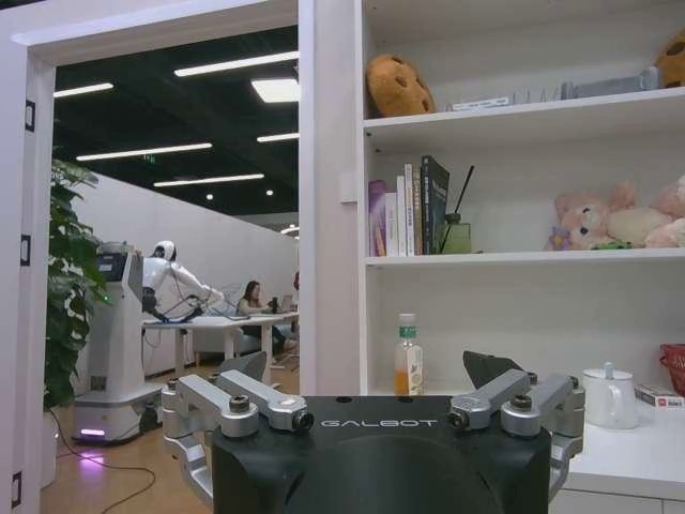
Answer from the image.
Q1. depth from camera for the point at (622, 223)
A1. 1.01 m

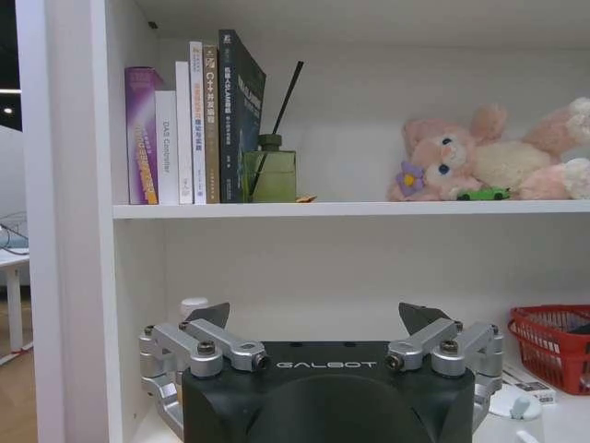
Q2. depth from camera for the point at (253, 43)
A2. 0.71 m

